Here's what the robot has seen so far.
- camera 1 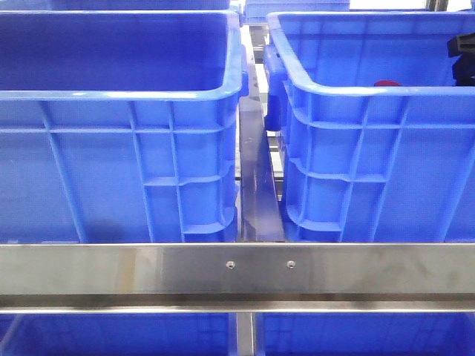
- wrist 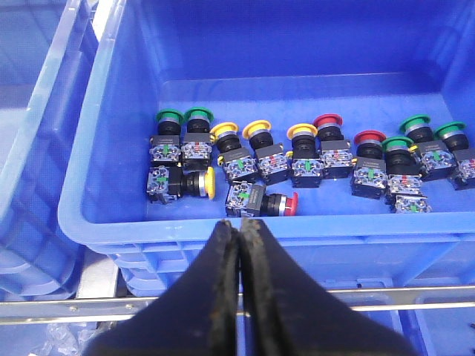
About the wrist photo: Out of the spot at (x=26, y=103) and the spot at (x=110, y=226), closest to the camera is the spot at (x=110, y=226).
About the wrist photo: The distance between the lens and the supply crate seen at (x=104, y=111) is 31.1 cm.
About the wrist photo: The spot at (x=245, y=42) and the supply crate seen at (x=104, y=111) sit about 24.5 cm from each other.
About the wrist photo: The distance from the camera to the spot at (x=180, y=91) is 52.8 cm.
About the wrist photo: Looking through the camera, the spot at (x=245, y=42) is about 48.7 cm away.
